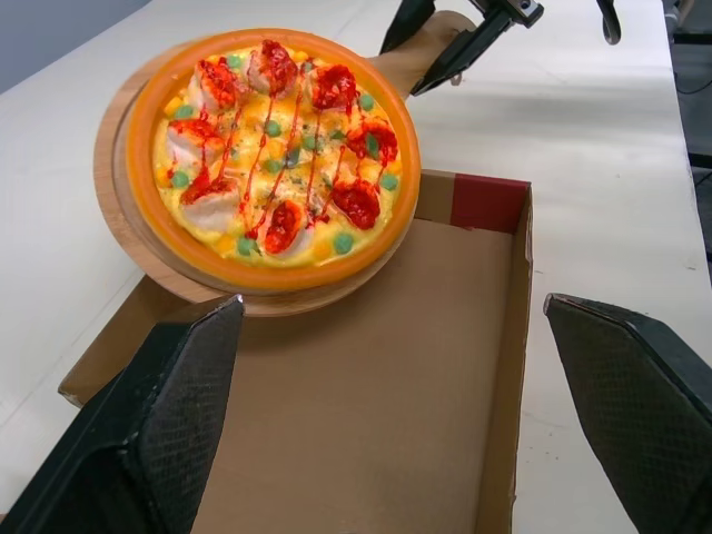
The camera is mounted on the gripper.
Find the distance between the spot at (152, 98) and the camera. Measure in millimetres.
=> 255
Between the spot at (161, 349) and the spot at (403, 358), how far is it, in millimetres?
=> 203
Find the depth of the spot at (403, 358). Measure in millimetres.
=> 260
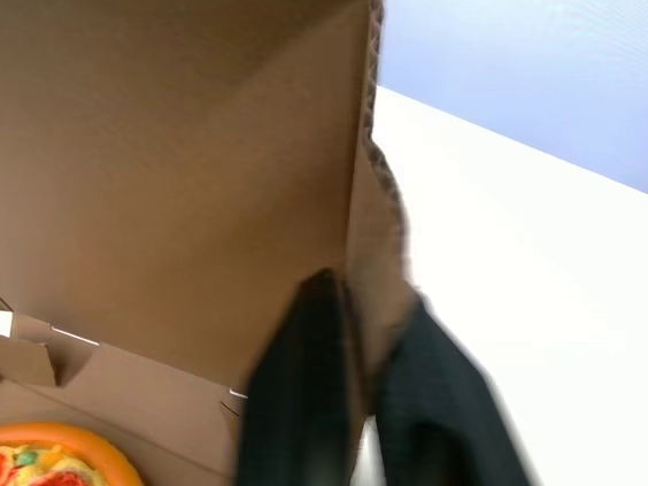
Find the distance between the spot at (279, 68) and the camera. Measure in millimetres.
=> 91
Between the spot at (157, 445) and the spot at (51, 346), how far is it, in millimetres?
=> 95
Find the depth of the spot at (74, 423). Measure in millimetres.
=> 234
